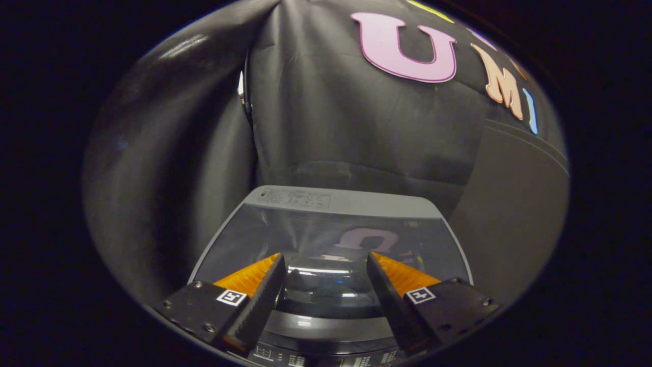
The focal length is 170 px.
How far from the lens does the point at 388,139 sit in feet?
1.147

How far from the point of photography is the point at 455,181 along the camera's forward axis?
0.373m

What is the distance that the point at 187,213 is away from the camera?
0.746ft

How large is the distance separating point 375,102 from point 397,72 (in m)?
0.107

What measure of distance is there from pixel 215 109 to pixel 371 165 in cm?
39.8

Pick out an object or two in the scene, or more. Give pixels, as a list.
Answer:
- grey top-loading washing machine [351, 201]
- dark flat panel [514, 214]

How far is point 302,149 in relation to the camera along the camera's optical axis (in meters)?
0.380

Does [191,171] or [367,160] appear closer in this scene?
[191,171]

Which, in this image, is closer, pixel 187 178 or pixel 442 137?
pixel 187 178

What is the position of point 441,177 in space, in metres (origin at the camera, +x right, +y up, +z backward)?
(0.299, 0.039, -0.375)

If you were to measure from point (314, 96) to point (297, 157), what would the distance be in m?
0.170

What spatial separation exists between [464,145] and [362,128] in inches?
11.28

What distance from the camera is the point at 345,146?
1.215 feet

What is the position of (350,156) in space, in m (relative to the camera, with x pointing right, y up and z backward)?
(0.048, 0.092, -0.382)

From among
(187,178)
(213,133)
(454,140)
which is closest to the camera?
(187,178)

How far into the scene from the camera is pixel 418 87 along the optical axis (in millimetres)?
265

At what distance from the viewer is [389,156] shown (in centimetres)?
37.1

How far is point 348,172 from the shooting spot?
1.330 feet
